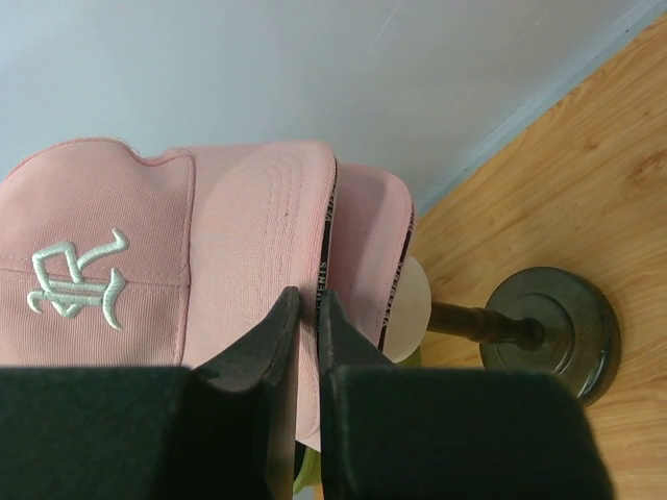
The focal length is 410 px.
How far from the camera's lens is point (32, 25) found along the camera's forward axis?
44.6 cm

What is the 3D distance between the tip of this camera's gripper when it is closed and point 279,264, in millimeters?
21

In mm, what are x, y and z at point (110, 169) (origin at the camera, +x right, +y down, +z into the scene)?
(-109, -39, 200)

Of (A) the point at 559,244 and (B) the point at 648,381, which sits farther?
(A) the point at 559,244

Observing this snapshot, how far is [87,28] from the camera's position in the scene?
449 mm

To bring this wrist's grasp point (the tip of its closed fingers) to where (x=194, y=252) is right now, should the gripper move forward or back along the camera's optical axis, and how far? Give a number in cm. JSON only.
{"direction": "forward", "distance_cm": 3.9}

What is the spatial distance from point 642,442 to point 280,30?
53.6cm

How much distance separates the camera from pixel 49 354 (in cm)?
17.9

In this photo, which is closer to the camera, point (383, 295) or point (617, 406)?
point (383, 295)

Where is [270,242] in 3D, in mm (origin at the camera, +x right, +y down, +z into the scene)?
(-24, -2, 166)

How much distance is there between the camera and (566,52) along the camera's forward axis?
0.49m

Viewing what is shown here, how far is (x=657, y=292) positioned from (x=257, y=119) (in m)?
0.49

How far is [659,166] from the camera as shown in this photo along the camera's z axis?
15.14 inches

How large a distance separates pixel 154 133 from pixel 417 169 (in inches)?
15.75

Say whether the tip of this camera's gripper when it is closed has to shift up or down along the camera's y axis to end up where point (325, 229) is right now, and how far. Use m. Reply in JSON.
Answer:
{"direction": "up", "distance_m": 0.026}

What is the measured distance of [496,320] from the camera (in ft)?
1.28

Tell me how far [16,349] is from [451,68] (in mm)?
510

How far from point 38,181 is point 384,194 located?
167 millimetres

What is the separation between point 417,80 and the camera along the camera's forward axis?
1.691 ft

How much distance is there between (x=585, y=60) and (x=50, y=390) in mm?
616

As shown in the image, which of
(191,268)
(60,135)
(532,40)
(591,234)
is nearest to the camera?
(191,268)

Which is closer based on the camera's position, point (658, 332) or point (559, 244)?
point (658, 332)

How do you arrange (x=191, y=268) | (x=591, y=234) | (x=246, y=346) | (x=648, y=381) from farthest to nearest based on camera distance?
(x=591, y=234) > (x=648, y=381) > (x=191, y=268) > (x=246, y=346)

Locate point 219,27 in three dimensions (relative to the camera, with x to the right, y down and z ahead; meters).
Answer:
(-0.125, -0.247, 0.452)

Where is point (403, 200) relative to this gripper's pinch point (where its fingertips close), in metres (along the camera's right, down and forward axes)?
(0.037, -0.039, 0.020)

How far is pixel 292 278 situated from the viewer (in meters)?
0.15

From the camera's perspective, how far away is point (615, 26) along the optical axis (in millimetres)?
461
